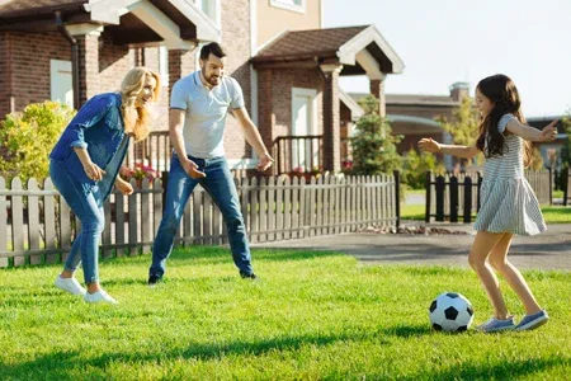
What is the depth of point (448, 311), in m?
6.129
